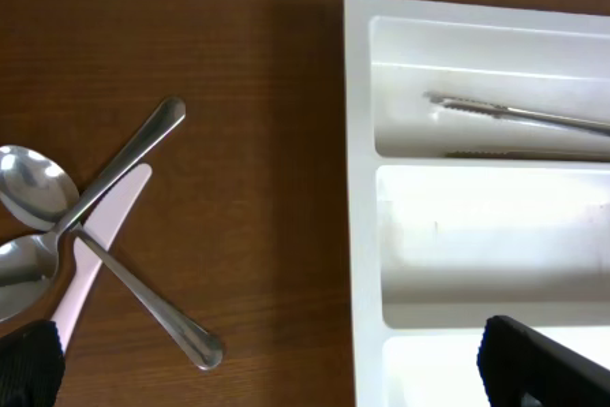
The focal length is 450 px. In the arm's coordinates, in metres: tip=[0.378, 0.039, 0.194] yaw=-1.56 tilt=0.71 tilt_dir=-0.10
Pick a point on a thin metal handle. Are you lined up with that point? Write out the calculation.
Thin metal handle: at (198, 343)
Going straight down, the gripper lands at: (242, 312)
Gap right in the picture: about -0.028 m
Gap up in the picture: about -0.019 m
Picture right, in the arm's axes = (cos(yaw), sin(yaw)) = (cos(-1.56), sin(-1.56)) = (0.011, -1.000)
Picture up, in the arm's axes = (-sin(yaw), cos(yaw)) = (1.000, 0.011)
Move = gap right * picture right + gap up * picture up = -0.028 * (0.011, -1.000) + (-0.019) * (1.000, 0.011) = (-0.019, 0.028) m
Target = tip + move = (0.378, 0.039) + (-0.019, 0.028) = (0.359, 0.067) m
Length of the move = sqrt((-0.019)^2 + 0.028^2) = 0.034 m
Lined up (within 0.02 m)? 0.034 >= 0.02, so no
